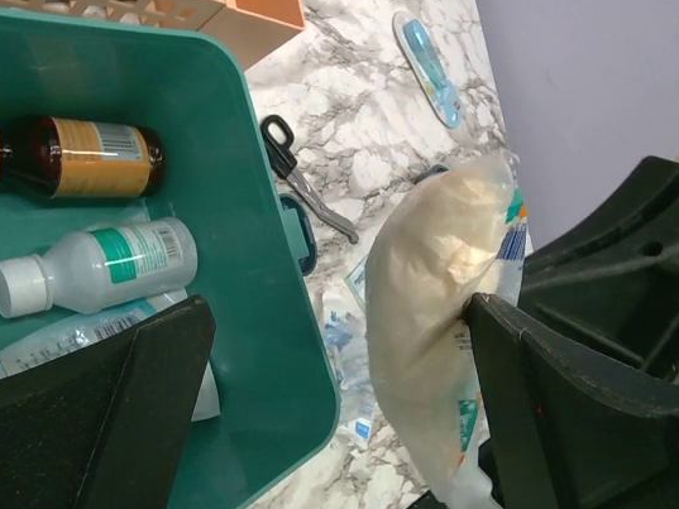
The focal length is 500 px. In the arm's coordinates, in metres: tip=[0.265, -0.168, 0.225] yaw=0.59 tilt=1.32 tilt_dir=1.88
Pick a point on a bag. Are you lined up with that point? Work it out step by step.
Bag: pixel (441, 312)
Going straight down, the gripper lands at: (339, 304)
Gap right in the image ≈ 0.011 m
Gap up in the image ≈ -0.006 m
Image right, in the arm's axes = (cos(yaw), sin(yaw)) = (cos(0.59), sin(0.59)) = (0.831, 0.556)
Image up, in the arm's axes = (-sin(yaw), cos(yaw)) = (-0.556, 0.831)
Move = gap right × image right + gap up × image up = 0.011 × (0.831, 0.556) + (-0.006) × (-0.556, 0.831) = (0.012, 0.001) m
New position = tip + move = (0.265, -0.168) + (0.012, 0.001) = (0.277, -0.167) m
Distance to move = √(0.012² + 0.001²) = 0.012 m
Lined up (within 0.02 m)? 0.012 < 0.02, so yes
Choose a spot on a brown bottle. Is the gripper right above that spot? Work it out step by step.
Brown bottle: pixel (81, 158)
Going straight down, the gripper lands at: (339, 304)
Gap right in the image ≈ -0.031 m
Gap up in the image ≈ 0.097 m
Image right, in the arm's axes = (cos(yaw), sin(yaw)) = (cos(0.59), sin(0.59)) = (0.831, 0.556)
Image up, in the arm's axes = (-sin(yaw), cos(yaw)) = (-0.556, 0.831)
Move = gap right × image right + gap up × image up = -0.031 × (0.831, 0.556) + 0.097 × (-0.556, 0.831) = (-0.080, 0.063) m
New position = tip + move = (0.265, -0.168) + (-0.080, 0.063) = (0.185, -0.105) m
Distance to move = √((-0.080)² + 0.063²) = 0.102 m
Lined up (within 0.02 m)? 0.102 ≥ 0.02, so no
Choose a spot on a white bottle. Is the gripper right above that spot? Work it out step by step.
White bottle: pixel (94, 268)
Going straight down, the gripper lands at: (339, 304)
Gap right in the image ≈ -0.016 m
Gap up in the image ≈ 0.039 m
Image right, in the arm's axes = (cos(yaw), sin(yaw)) = (cos(0.59), sin(0.59)) = (0.831, 0.556)
Image up, in the arm's axes = (-sin(yaw), cos(yaw)) = (-0.556, 0.831)
Move = gap right × image right + gap up × image up = -0.016 × (0.831, 0.556) + 0.039 × (-0.556, 0.831) = (-0.035, 0.024) m
New position = tip + move = (0.265, -0.168) + (-0.035, 0.024) = (0.230, -0.144) m
Distance to move = √((-0.035)² + 0.024²) = 0.042 m
Lined up (within 0.02 m)? 0.042 ≥ 0.02, so no
